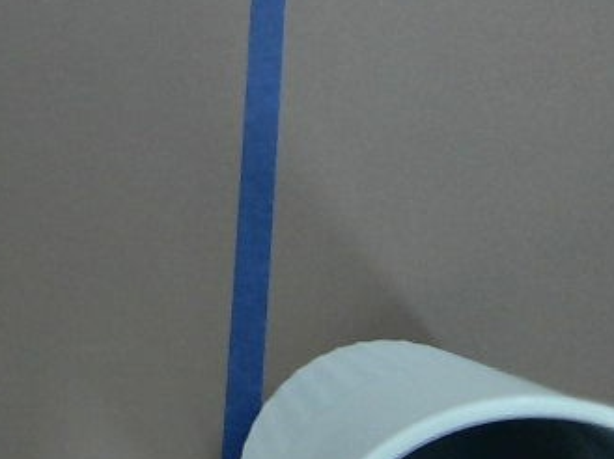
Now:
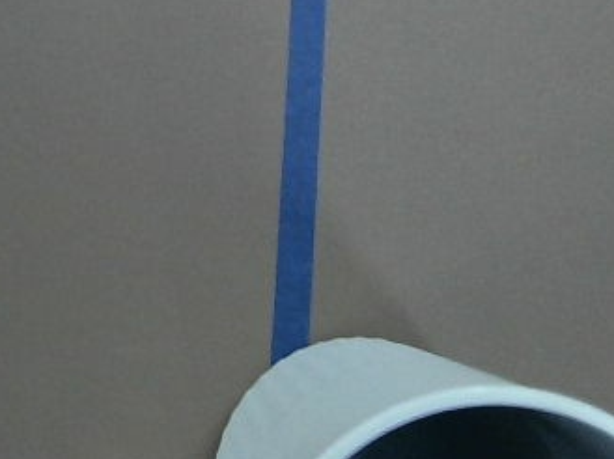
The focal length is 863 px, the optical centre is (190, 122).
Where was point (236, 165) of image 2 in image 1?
[196, 170]
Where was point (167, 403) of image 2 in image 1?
[127, 402]
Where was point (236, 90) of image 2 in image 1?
[196, 97]
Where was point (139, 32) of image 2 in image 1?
[101, 40]
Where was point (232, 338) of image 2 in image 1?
[191, 338]
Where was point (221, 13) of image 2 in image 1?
[182, 22]
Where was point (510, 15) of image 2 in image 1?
[463, 24]
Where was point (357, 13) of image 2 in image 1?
[315, 22]
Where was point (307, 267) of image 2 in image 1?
[264, 269]
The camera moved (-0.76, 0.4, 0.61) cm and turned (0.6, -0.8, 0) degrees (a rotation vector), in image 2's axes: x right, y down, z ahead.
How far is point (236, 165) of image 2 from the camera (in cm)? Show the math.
In image 1: (196, 170)
Lens distortion: small
Corrected for the turn = (196, 170) rotated by (-0.6, 0.8, 0) degrees = (208, 179)
Disparity in x = 208 - 236 = -28 px
Pixels from centre = 208 - 190 = 18 px
Depth = (focal length * move right - pixels from centre * move ahead) / disparity = (863 * (-0.76) - 18 * 0.61) / (-28) = (-655.88 - 10.98) / (-28) = -666.86 / (-28) = 23.8 cm
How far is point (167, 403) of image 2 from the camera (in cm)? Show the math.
In image 1: (127, 402)
Lens distortion: small
Corrected for the turn = (127, 402) rotated by (-0.6, 0.8, 0) degrees = (139, 412)
Disparity in x = 139 - 167 = -28 px
Pixels from centre = 139 - 190 = -51 px
Depth = (focal length * move right - pixels from centre * move ahead) / disparity = (863 * (-0.76) - (-51) * 0.61) / (-28) = (-655.88 - (-31.11)) / (-28) = -624.77 / (-28) = 22.3 cm
